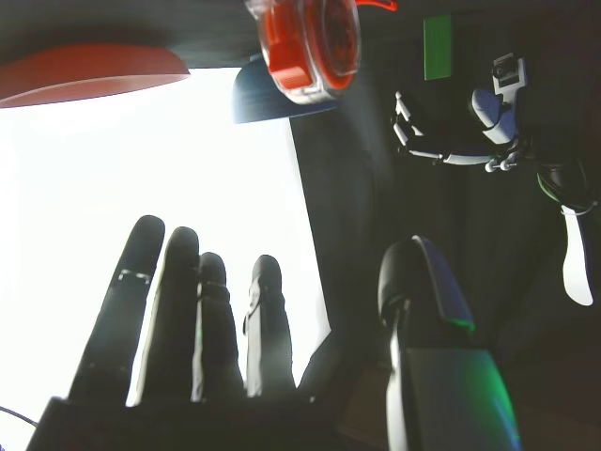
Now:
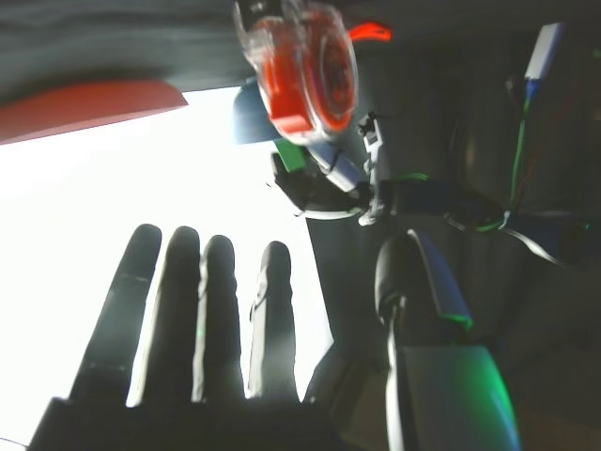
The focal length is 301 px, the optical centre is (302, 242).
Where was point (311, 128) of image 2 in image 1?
[311, 83]
